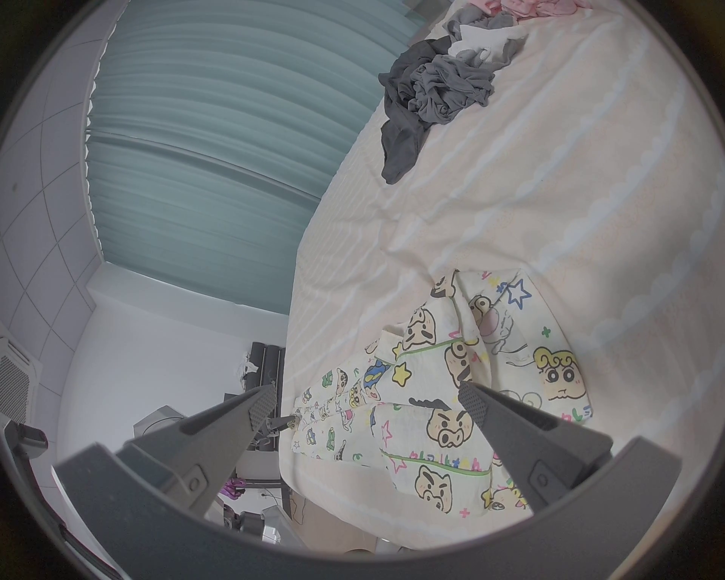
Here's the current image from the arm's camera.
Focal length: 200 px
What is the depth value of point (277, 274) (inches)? 80.8
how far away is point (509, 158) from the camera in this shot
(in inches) 6.6
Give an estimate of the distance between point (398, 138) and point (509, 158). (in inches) 12.4
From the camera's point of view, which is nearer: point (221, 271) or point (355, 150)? point (355, 150)
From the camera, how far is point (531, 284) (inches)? 5.4
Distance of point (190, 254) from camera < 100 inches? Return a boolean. true
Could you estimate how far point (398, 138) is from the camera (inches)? 15.3
